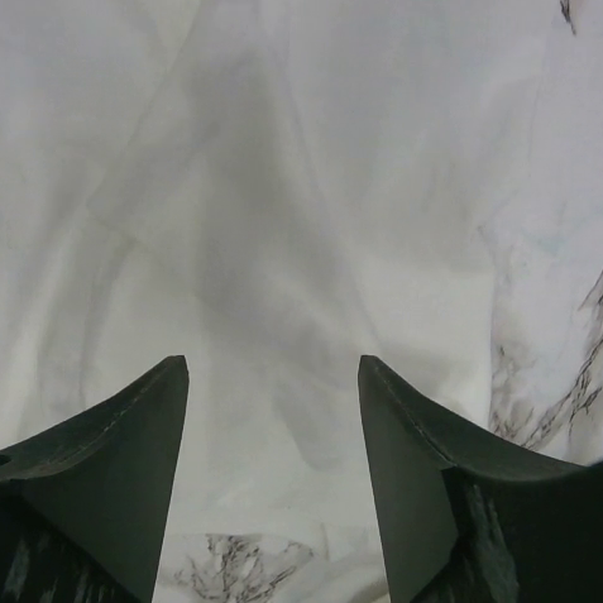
Operator: Before grasping the white cloth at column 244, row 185, should you move the gripper right? Return JSON.
Robot: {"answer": false}
Operator: Would moving the gripper 100 mm in its pointing direction leave it still before the white cloth? Return JSON.
Robot: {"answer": false}
